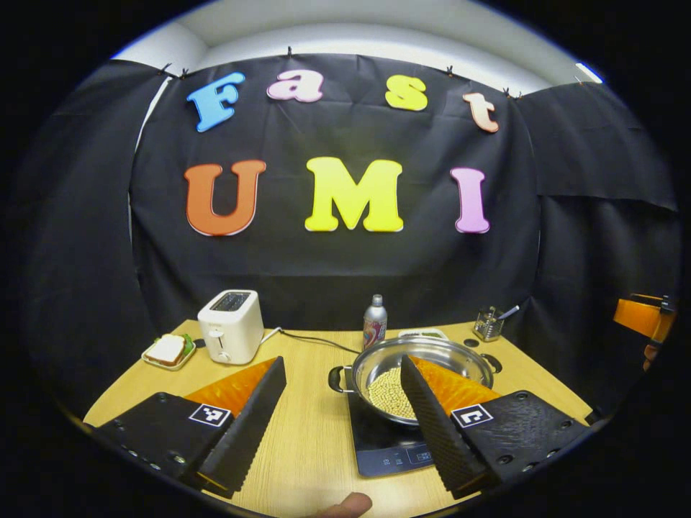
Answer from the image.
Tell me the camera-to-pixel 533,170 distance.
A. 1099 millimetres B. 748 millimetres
B
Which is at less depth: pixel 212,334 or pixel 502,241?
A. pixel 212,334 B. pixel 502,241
A
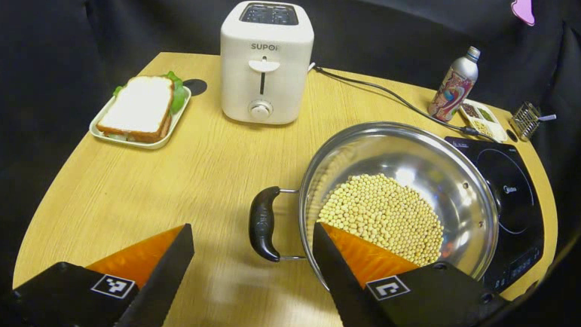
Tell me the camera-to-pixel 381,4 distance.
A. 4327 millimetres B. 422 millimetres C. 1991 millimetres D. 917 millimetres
B
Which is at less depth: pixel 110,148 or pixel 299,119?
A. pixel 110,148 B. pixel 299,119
A
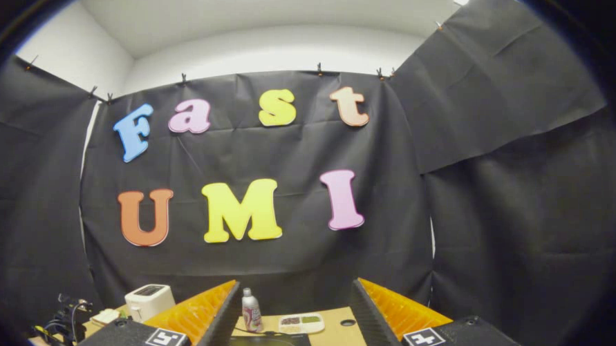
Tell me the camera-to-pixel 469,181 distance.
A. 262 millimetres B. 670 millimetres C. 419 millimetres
B
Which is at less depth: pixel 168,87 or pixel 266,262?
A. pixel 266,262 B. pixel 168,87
A
